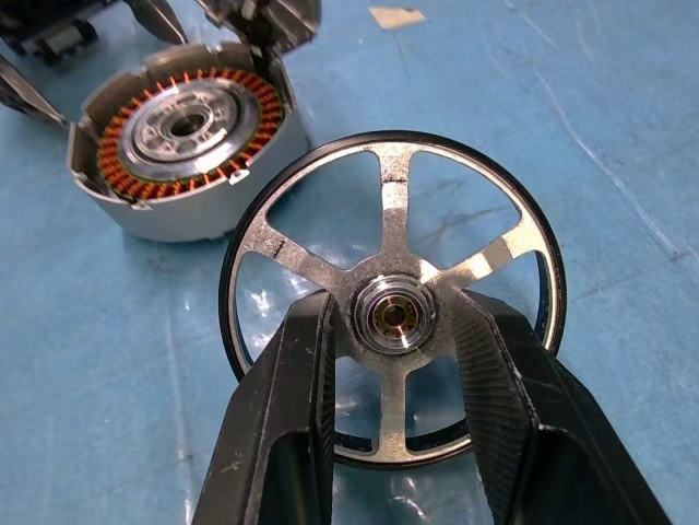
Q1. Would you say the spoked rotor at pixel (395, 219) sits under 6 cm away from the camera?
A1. no

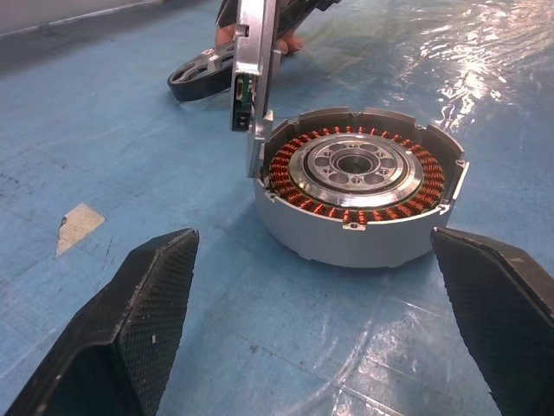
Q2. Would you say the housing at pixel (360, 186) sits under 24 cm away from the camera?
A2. yes

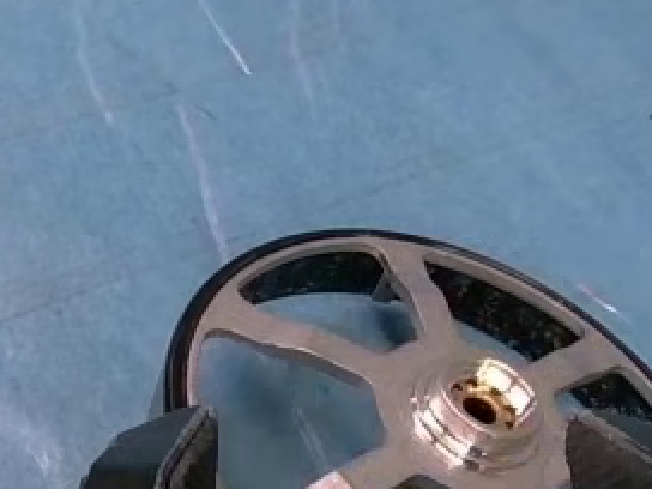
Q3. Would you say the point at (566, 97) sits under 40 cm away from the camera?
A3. yes

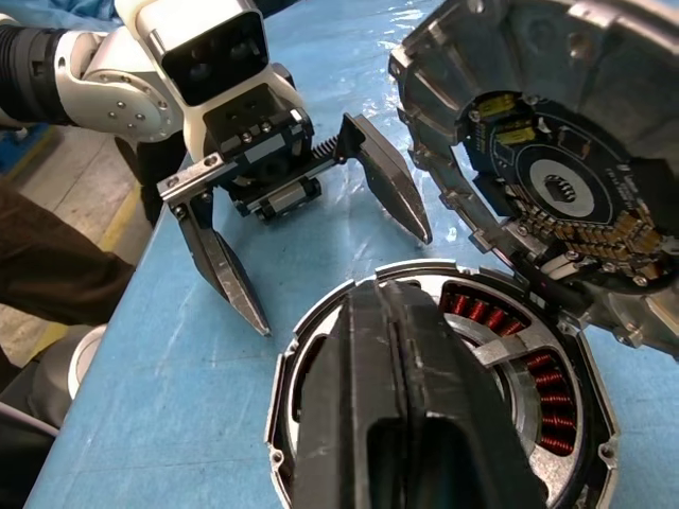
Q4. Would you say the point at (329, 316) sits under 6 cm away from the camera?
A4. no

